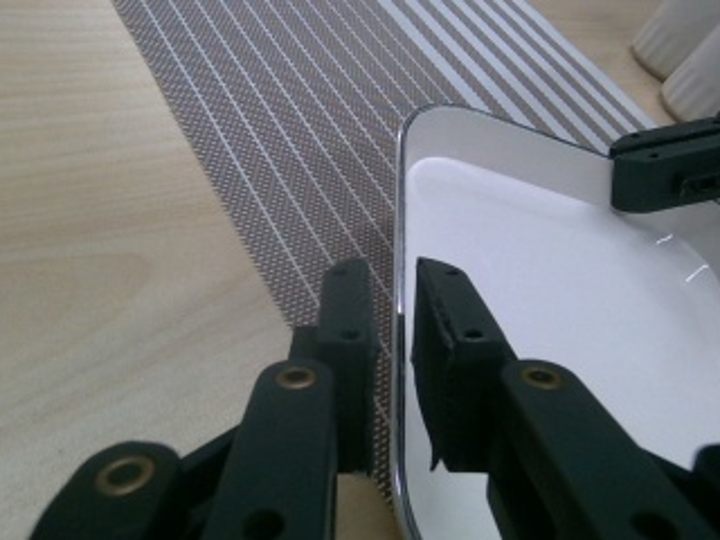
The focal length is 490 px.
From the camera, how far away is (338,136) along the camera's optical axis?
210 millimetres

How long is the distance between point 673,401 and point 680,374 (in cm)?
1.5

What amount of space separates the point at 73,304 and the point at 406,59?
21.0 centimetres

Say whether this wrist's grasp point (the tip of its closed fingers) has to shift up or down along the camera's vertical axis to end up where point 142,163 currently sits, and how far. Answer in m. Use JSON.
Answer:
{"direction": "up", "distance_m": 0.045}

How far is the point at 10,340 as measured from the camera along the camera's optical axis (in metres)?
0.12

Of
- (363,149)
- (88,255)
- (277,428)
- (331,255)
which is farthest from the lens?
(363,149)

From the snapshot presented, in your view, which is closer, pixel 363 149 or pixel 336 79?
pixel 363 149

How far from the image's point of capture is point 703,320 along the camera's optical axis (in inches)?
8.52

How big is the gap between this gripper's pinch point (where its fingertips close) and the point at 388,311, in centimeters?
5.4

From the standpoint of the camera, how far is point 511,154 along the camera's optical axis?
20.0 centimetres

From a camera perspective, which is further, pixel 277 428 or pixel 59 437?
pixel 59 437

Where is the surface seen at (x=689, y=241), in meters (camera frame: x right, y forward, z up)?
(0.156, 0.235, 0.013)

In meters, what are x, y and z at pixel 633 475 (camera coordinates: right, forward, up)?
(0.029, 0.053, -0.022)

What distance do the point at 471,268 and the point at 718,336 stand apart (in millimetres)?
121

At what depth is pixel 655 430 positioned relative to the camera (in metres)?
0.17

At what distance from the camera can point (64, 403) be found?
0.12 m

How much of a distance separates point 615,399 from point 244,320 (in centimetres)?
13.3

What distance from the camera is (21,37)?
0.589 feet

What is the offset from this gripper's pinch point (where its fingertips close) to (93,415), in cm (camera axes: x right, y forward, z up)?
(-7.3, 0.5, -2.9)

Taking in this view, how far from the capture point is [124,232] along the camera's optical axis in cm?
15.0

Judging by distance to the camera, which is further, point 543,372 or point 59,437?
point 59,437

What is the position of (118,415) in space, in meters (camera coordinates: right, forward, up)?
(-0.061, 0.121, -0.037)

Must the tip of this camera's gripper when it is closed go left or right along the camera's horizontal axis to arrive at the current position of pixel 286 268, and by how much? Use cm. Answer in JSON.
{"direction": "left", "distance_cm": 3.1}

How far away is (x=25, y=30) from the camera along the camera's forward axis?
7.17 inches

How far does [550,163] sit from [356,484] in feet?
0.48

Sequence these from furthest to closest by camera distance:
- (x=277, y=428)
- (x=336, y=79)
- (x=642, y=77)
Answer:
(x=642, y=77)
(x=336, y=79)
(x=277, y=428)

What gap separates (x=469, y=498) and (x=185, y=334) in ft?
0.29
